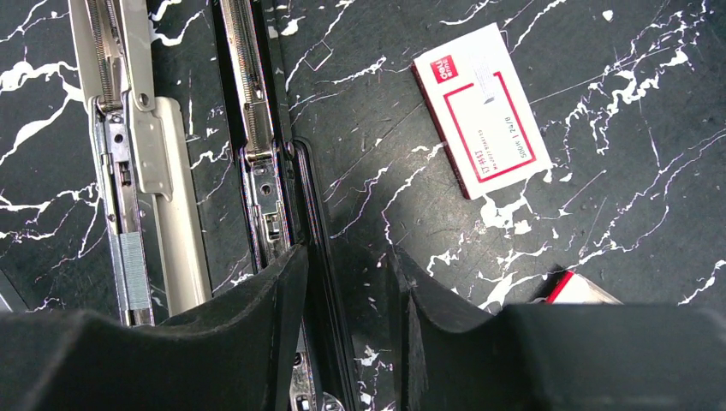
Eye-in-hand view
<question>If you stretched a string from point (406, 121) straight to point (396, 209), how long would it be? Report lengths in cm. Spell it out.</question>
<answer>Four centimetres.</answer>
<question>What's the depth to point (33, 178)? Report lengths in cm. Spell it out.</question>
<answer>Nineteen centimetres.</answer>
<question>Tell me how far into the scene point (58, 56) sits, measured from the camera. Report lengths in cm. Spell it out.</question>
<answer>Nineteen centimetres.</answer>
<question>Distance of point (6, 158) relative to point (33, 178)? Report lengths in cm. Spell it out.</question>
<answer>Two centimetres.</answer>
